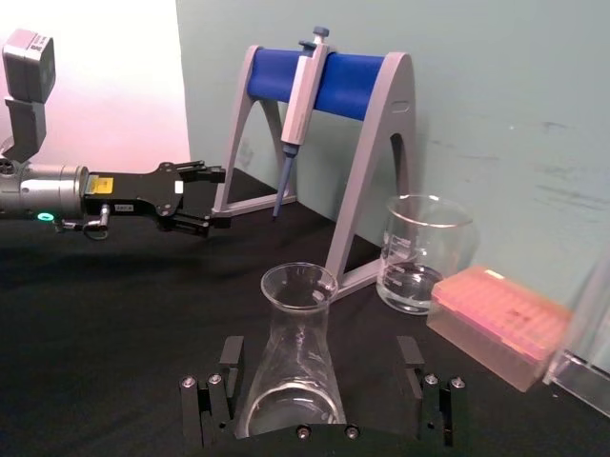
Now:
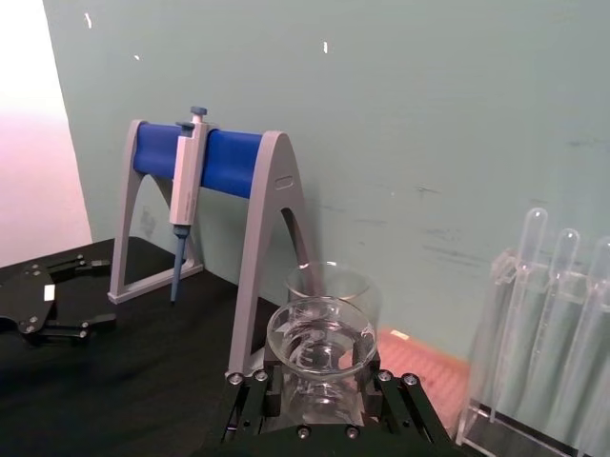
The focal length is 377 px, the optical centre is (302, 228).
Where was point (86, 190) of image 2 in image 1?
[190, 122]
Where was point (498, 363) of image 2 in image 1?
[605, 313]
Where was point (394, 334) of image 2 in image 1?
[487, 273]
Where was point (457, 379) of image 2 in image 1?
[555, 321]
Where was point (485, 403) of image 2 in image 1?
[580, 354]
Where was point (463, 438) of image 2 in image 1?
[553, 377]
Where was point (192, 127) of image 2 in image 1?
[313, 47]
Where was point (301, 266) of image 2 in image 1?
[402, 196]
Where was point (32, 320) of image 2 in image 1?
[167, 206]
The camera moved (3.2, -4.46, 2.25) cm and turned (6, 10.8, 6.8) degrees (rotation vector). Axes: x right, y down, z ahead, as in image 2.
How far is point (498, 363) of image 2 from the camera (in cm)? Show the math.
In image 1: (605, 313)
Lens distortion: small
Corrected for the turn = (605, 313) rotated by (-6, -10.8, -6.8) degrees = (517, 313)
Parallax in y = 313 - 363 = -50 px
Pixels from centre = 313 - 228 = 85 px
Depth = (focal length · move down - pixels from centre · move ahead) / parallax = (377 · (-4.46) - 85 · 2.25) / (-50) = (-1681.42 - 191.25) / (-50) = -1872.67 / (-50) = 37.5 cm
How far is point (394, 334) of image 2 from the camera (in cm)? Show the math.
In image 1: (487, 273)
Lens distortion: small
Corrected for the turn = (487, 273) rotated by (-6, -10.8, -6.8) degrees = (413, 292)
Parallax in y = 292 - 334 = -42 px
Pixels from centre = 292 - 228 = 64 px
Depth = (focal length · move down - pixels from centre · move ahead) / parallax = (377 · (-4.46) - 64 · 2.25) / (-42) = (-1681.42 - 144) / (-42) = -1825.42 / (-42) = 43.5 cm
